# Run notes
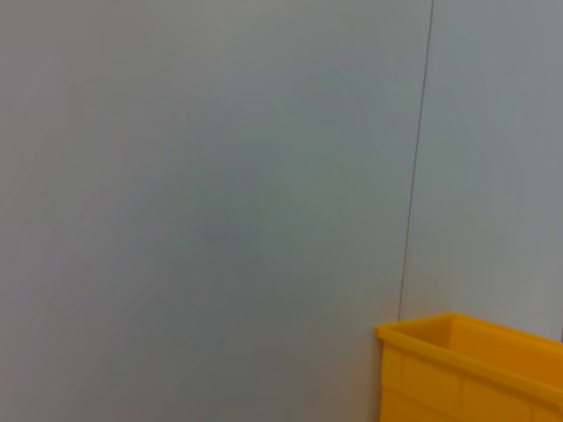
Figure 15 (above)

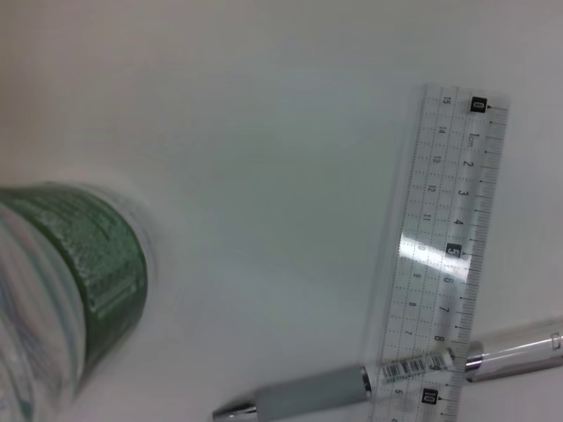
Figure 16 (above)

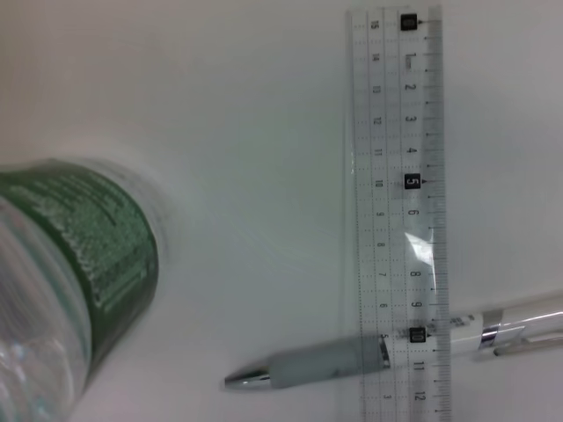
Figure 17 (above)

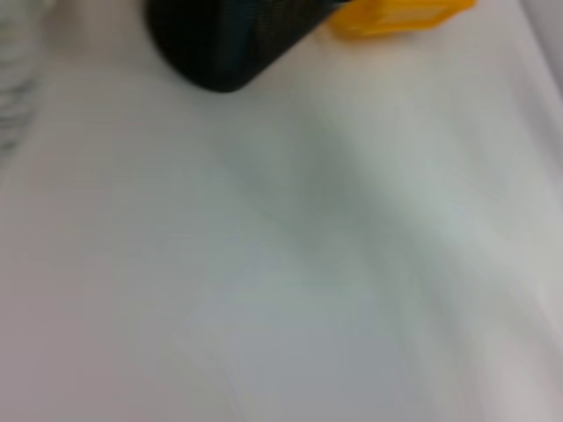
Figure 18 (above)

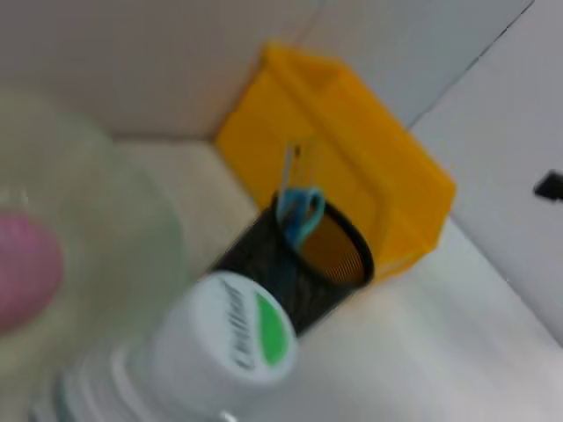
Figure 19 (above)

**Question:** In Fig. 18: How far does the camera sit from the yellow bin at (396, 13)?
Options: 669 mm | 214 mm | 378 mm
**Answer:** 378 mm

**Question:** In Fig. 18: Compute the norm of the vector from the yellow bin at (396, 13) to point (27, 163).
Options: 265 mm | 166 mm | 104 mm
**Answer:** 265 mm

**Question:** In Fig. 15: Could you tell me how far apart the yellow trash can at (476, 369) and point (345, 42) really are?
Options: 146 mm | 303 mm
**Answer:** 303 mm

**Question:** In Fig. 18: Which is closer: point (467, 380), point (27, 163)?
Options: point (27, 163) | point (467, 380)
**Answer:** point (27, 163)

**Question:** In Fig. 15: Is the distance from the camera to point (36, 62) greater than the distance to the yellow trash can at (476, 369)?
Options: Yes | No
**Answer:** No

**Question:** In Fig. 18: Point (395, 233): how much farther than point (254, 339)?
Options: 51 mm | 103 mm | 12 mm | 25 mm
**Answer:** 103 mm

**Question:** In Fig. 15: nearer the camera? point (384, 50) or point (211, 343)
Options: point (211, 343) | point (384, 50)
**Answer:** point (211, 343)

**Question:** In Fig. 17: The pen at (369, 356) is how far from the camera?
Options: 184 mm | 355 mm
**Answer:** 184 mm

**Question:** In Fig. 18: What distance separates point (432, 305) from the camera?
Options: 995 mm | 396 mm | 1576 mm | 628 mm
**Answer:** 396 mm

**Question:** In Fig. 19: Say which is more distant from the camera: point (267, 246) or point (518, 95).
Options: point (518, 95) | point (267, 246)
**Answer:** point (518, 95)

